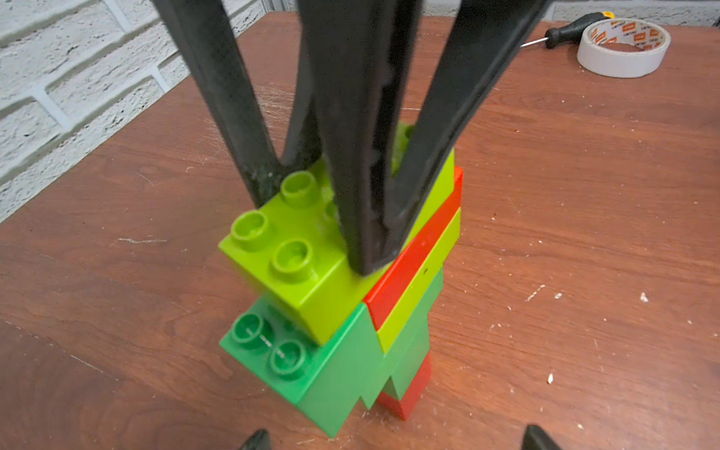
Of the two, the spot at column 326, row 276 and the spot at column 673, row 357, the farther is the spot at column 673, row 357.
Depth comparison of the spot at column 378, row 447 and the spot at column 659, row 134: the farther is the spot at column 659, row 134.
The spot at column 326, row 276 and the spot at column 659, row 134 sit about 376 millimeters from each other.
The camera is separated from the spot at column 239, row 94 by 90 millimeters.
